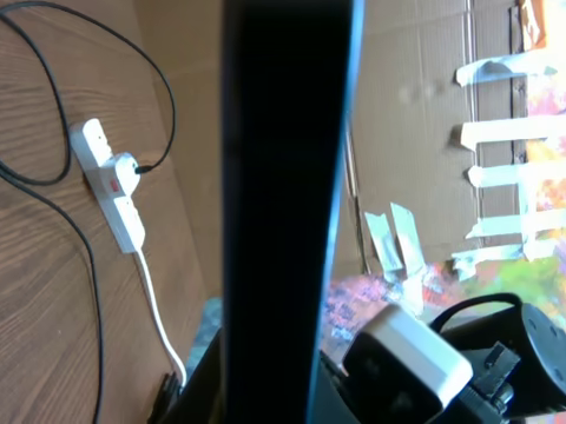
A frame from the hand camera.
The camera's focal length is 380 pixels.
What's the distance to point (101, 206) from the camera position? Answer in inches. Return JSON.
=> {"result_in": 20.6}
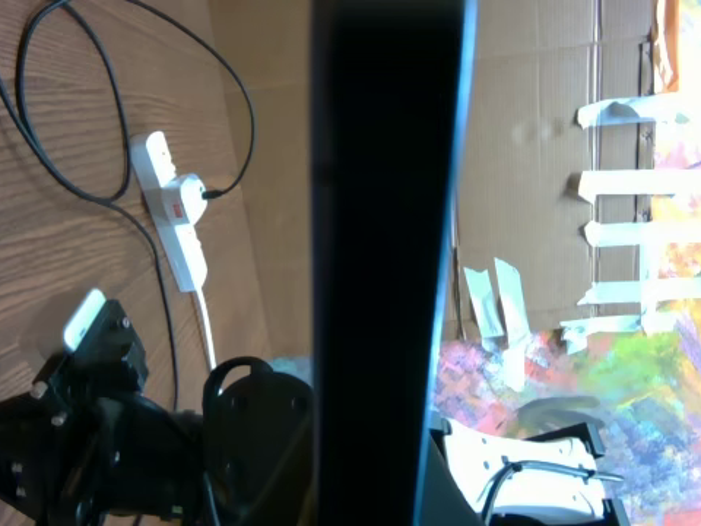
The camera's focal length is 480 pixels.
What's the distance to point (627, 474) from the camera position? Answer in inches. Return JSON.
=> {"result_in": 47.8}
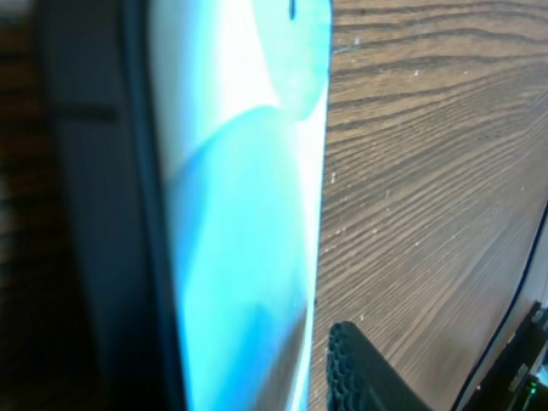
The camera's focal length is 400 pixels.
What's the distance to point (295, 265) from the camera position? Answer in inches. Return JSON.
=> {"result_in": 3.8}
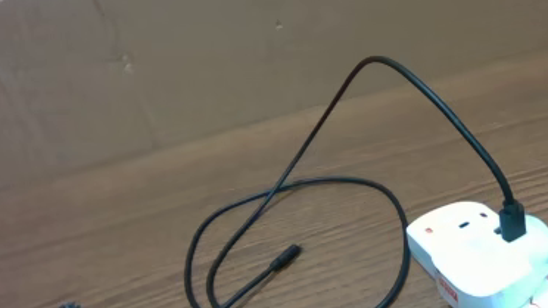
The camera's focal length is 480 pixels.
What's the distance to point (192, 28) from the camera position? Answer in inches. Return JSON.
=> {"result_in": 23.4}
